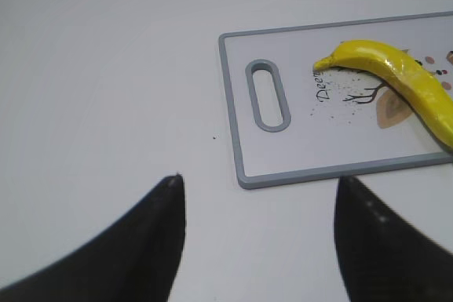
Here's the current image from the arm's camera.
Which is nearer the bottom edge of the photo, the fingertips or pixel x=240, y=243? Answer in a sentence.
Pixel x=240, y=243 is nearer the bottom of the photo than the fingertips.
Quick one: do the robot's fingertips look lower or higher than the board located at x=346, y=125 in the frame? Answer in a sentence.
The robot's fingertips are lower in the frame.
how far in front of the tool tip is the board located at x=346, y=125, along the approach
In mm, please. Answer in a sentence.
For the fingertips to be even with the board located at x=346, y=125, the arm must advance 277 millimeters.
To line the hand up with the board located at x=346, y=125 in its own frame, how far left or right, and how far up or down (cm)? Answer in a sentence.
In the gripper's own frame, pointing the fingers straight at the board located at x=346, y=125 calls for a shift of 9.6 centimeters right and 9.4 centimeters down.
